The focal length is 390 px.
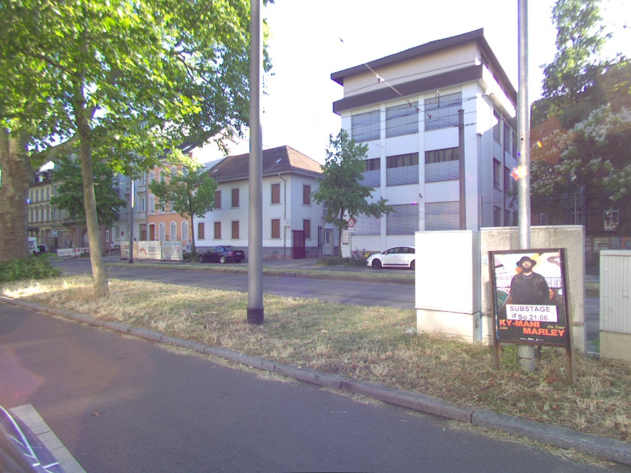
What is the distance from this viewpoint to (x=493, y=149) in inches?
1189

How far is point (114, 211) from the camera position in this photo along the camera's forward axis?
55891mm

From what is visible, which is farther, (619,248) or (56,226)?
(56,226)

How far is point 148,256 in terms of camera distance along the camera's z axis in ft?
129

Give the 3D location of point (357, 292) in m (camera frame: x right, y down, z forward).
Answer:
(1.35, 1.73, 12.47)

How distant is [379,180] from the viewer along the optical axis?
101 feet

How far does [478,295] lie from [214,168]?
149 feet

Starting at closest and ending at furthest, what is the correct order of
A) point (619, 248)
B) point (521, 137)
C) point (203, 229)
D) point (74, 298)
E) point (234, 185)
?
1. point (521, 137)
2. point (619, 248)
3. point (74, 298)
4. point (234, 185)
5. point (203, 229)

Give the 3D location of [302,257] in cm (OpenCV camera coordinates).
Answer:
(-120, 189, 3714)

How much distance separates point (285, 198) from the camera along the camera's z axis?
36546mm

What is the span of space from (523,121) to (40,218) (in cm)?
8529

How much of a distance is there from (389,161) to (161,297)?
2440cm

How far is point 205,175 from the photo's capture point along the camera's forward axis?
123 feet

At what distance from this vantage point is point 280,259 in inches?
1448

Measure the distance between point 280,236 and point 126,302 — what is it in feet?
93.7

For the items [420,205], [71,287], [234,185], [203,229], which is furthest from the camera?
[203,229]

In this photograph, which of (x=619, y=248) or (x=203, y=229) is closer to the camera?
(x=619, y=248)

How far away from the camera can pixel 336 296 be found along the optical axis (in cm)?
1163

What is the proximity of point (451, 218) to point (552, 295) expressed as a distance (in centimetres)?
2498

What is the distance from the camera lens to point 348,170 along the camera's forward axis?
25.3 m

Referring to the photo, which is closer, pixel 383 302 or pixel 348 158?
pixel 383 302

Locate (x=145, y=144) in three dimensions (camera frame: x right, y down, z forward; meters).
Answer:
(-3.33, -1.77, 7.87)

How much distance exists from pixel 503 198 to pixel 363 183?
1198 centimetres
